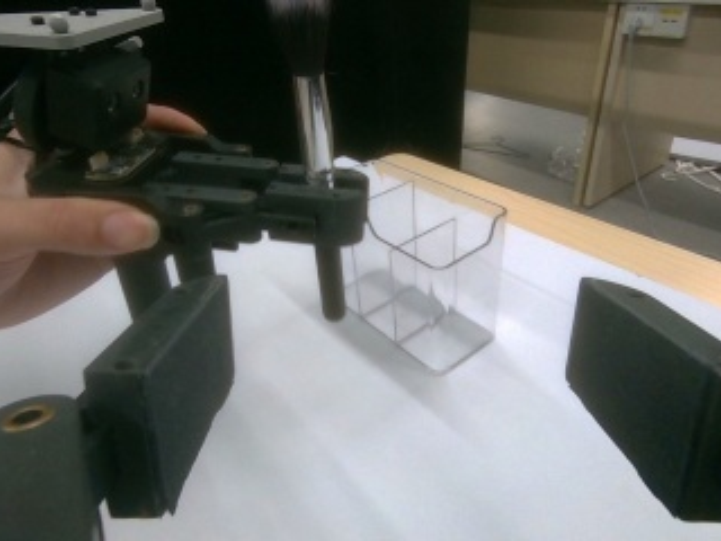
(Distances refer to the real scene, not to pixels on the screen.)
Q: Quick check: how far is the point at column 57, row 28 from the point at column 399, row 75?
A: Around 1.108 m, point to point.
Q: how about the point at column 57, row 28, is it farther than 0.38 m from the camera
A: no
Q: Checking: how far is the point at column 650, row 68 from my camera right now?
A: I'd estimate 1.447 m.
Q: Are the camera and the point at column 399, row 75 less than 2 m apart?
A: yes
Q: What's the depth of the point at column 668, row 204 in this frame?
A: Its depth is about 1.817 m.
